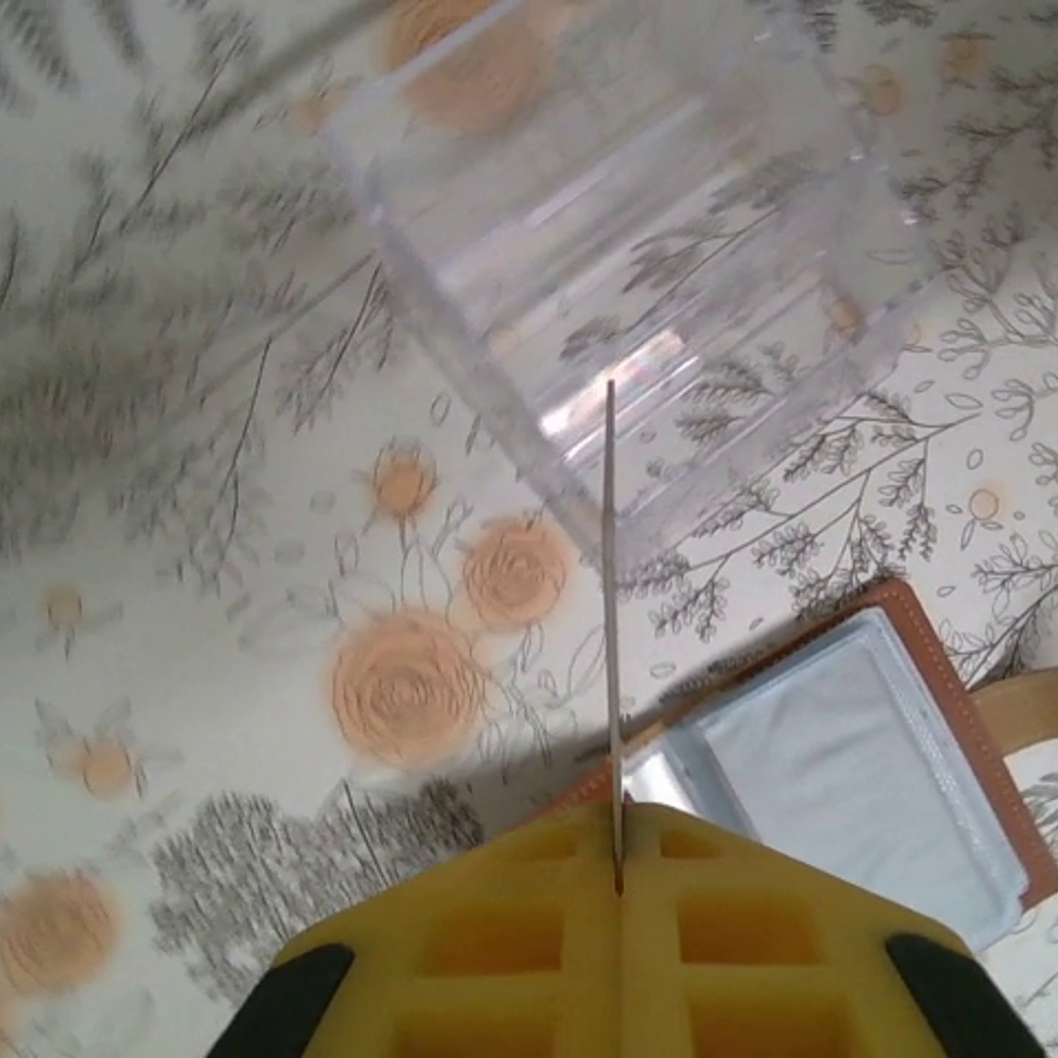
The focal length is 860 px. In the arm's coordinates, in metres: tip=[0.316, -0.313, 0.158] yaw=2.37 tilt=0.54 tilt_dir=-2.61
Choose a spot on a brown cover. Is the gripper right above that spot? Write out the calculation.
Brown cover: pixel (891, 596)
Going straight down, the gripper lands at: (535, 691)
Gap right in the picture ≈ 0.101 m
Gap up in the picture ≈ 0.023 m
Picture right, in the arm's axes = (cos(yaw), sin(yaw)) = (cos(2.37), sin(2.37)) = (-0.717, 0.697)
Picture up, in the arm's axes = (-sin(yaw), cos(yaw)) = (-0.697, -0.717)
Move = gap right × picture right + gap up × picture up = 0.101 × (-0.717, 0.697) + 0.023 × (-0.697, -0.717) = (-0.088, 0.054) m
Target = tip + move = (0.316, -0.313) + (-0.088, 0.054) = (0.228, -0.259) m
Distance to move = √((-0.088)² + 0.054²) = 0.103 m
Lined up (within 0.02 m)? 0.103 ≥ 0.02, so no
